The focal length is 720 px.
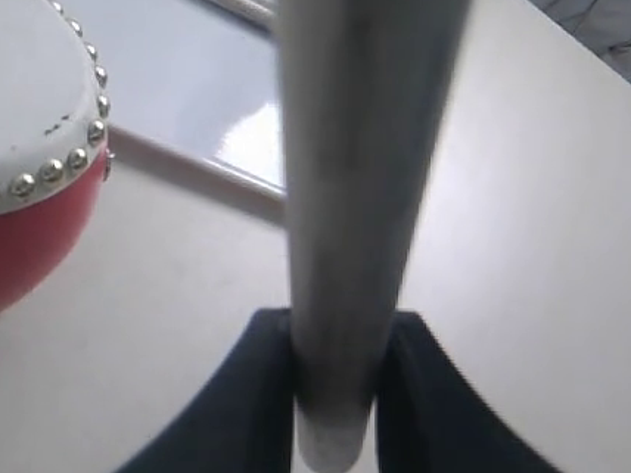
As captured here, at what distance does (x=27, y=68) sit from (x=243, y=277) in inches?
6.94

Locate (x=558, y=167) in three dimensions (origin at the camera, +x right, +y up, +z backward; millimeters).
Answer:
(224, 64, -663)

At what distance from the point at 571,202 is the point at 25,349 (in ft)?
1.573

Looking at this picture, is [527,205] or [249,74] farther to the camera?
[527,205]

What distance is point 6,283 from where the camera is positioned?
0.857 ft

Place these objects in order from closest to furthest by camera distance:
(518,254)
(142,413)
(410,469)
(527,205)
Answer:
(410,469) → (142,413) → (518,254) → (527,205)

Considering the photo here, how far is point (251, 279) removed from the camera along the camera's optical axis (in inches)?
15.68

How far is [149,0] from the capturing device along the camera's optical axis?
1.611 ft

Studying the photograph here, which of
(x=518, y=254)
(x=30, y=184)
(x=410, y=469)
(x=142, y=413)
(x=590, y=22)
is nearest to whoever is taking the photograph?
(x=410, y=469)

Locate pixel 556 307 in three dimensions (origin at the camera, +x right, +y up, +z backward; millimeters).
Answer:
(175, -51, -532)

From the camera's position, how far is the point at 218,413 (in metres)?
0.086

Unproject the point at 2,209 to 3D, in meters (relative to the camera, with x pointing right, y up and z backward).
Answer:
(-0.097, 0.009, -0.231)

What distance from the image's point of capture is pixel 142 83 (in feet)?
1.444

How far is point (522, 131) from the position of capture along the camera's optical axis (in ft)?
2.193

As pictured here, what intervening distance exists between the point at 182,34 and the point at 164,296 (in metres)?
0.209

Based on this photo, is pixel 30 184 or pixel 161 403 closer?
pixel 30 184

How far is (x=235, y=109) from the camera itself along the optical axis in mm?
471

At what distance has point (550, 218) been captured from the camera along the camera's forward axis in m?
0.601

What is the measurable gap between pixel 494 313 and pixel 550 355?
4.8 centimetres

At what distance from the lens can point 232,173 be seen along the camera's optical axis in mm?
430

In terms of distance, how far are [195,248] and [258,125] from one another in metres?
0.118

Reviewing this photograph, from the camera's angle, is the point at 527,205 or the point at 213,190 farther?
the point at 527,205
